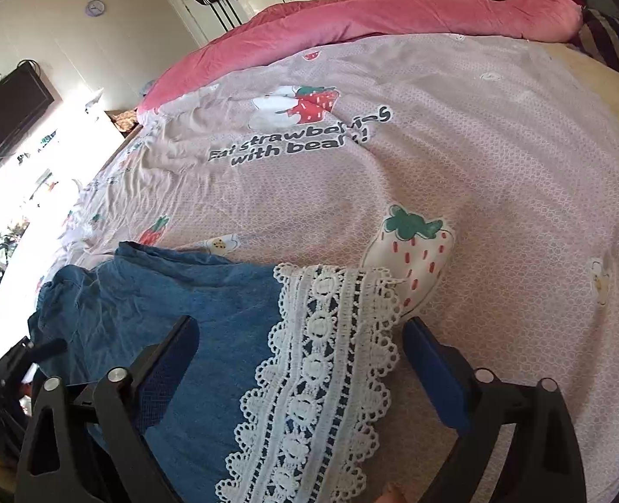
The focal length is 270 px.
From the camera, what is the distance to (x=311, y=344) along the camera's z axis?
0.113m

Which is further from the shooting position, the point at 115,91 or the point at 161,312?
the point at 115,91

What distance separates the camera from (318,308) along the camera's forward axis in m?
0.119

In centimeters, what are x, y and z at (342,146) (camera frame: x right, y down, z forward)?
(3.3, -10.3, 24.5)

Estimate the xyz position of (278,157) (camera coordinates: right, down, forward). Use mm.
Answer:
(-34, -102, 275)

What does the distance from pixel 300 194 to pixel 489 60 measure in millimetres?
352

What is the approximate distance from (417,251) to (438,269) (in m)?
0.017

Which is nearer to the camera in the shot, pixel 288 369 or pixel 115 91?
pixel 288 369

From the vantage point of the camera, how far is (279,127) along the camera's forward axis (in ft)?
1.040

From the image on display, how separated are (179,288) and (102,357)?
0.133 metres

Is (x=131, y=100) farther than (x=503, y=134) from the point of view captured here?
Yes

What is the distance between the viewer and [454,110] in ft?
0.656

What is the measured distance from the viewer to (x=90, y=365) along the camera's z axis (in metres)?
0.194

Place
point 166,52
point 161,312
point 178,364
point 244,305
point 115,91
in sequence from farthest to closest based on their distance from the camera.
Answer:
point 166,52 > point 115,91 > point 161,312 > point 244,305 > point 178,364

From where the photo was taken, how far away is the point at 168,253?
0.223 m

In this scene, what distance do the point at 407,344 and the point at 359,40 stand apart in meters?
0.583

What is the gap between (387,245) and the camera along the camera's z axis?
0.494ft

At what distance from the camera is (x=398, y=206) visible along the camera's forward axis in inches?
6.24

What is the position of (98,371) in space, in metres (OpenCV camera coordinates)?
(-0.212, 0.124, 0.185)

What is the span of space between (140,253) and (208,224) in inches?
3.14

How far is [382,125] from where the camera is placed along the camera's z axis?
9.08 inches

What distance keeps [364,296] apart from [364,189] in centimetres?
10.7

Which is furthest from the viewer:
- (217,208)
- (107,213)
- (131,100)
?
(131,100)
